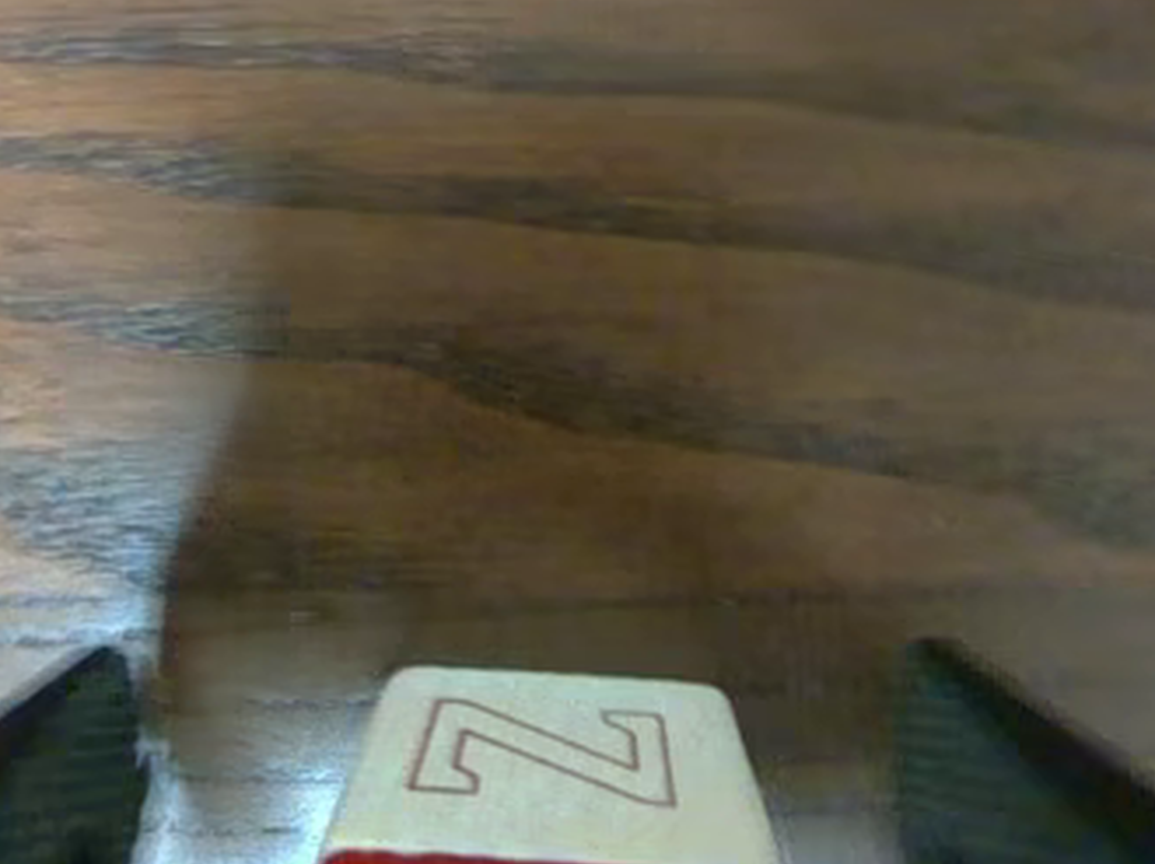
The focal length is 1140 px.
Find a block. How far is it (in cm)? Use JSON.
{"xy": [551, 827], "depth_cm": 7.3}
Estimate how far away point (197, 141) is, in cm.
10.0
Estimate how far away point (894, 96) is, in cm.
9.6
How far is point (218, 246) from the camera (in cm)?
10.0
